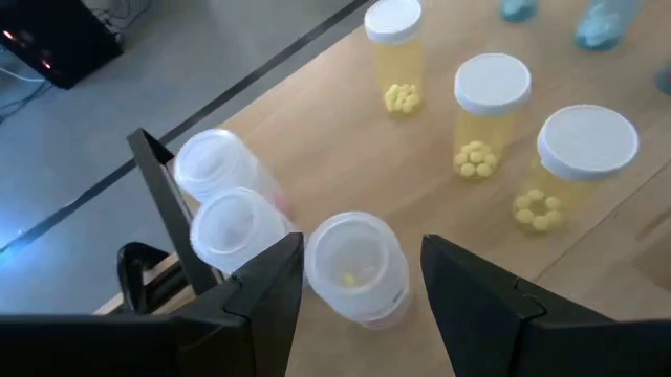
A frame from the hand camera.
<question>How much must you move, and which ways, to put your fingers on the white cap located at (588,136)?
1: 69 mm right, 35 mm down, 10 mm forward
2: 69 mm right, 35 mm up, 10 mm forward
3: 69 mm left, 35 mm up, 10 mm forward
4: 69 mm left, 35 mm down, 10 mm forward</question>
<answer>2: 69 mm right, 35 mm up, 10 mm forward</answer>
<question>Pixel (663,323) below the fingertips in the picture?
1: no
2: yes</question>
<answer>2: yes</answer>
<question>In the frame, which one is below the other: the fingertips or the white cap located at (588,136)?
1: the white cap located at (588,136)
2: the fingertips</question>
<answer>2: the fingertips</answer>
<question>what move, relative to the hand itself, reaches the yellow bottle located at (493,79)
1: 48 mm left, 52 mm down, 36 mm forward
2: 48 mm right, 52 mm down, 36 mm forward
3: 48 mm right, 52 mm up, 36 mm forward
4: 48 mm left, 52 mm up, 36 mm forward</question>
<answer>3: 48 mm right, 52 mm up, 36 mm forward</answer>
